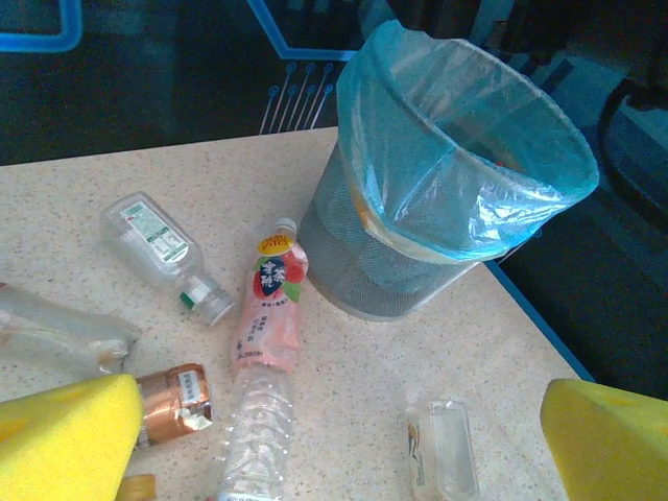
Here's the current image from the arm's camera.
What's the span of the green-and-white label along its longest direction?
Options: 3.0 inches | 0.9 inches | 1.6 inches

3.0 inches

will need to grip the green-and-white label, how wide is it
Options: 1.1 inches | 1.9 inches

1.1 inches

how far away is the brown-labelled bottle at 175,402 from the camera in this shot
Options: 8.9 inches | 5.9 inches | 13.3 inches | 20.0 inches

13.3 inches

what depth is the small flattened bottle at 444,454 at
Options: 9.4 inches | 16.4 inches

16.4 inches

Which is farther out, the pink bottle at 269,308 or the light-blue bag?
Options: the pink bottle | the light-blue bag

the light-blue bag

